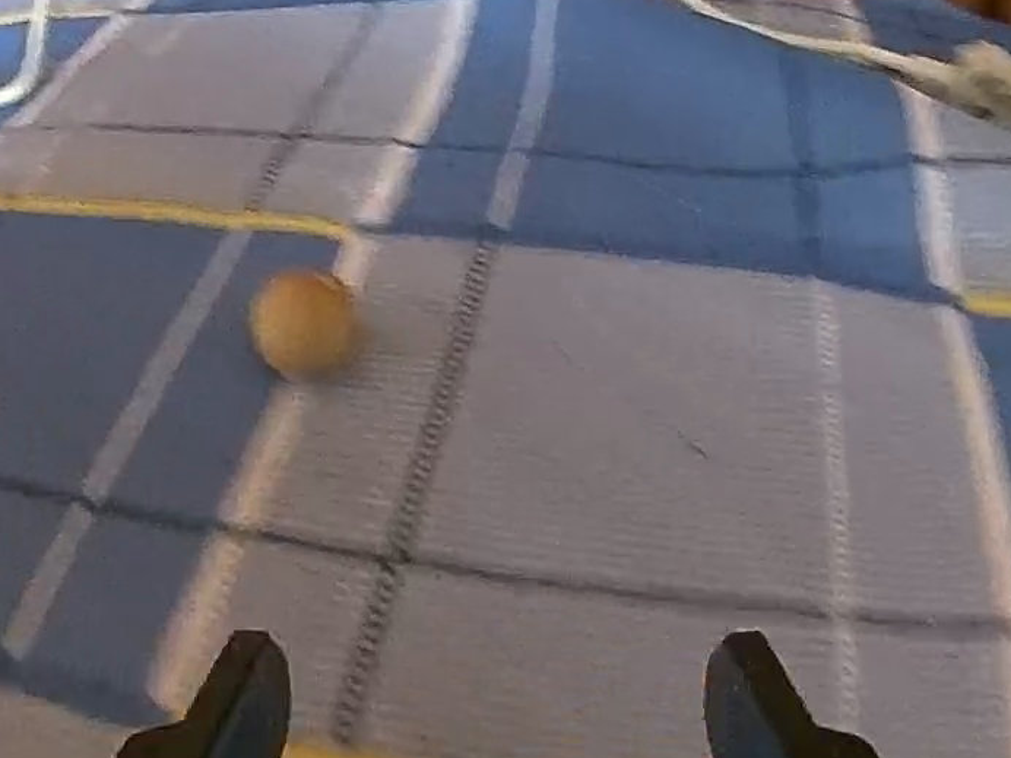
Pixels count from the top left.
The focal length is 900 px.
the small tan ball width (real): 2.6 cm.
